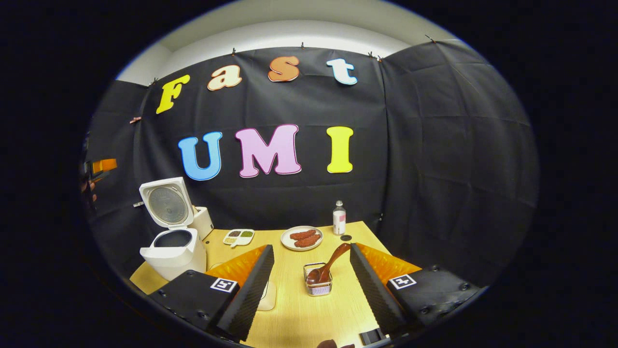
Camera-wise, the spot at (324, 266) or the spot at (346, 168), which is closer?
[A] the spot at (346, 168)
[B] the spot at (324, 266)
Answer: [B]
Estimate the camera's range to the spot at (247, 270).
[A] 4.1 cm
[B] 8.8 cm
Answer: [B]
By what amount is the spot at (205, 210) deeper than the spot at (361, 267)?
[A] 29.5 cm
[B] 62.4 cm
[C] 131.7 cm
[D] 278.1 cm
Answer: [B]
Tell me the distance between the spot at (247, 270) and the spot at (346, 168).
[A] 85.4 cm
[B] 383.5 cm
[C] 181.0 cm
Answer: [A]
